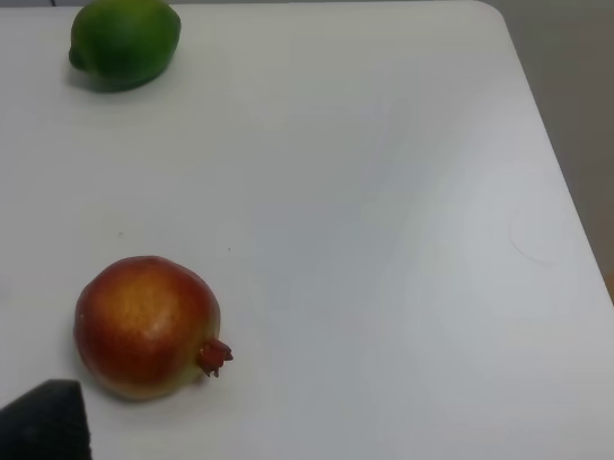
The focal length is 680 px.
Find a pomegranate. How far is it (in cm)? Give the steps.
Location: (146, 325)
Opposite edges: (121, 259), (173, 393)
Size in pixels = sqrt((173 - 121)**2 + (393 - 259)**2) = 144 px
Real size ~ 7.6 cm
Distance from the camera = focal length * real size / size in pixels = 680 * 7.6 / 144 = 35.9 cm
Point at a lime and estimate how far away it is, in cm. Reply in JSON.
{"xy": [124, 37], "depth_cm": 50.2}
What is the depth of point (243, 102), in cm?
54.9
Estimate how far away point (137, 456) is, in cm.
36.0
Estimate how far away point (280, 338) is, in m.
0.402
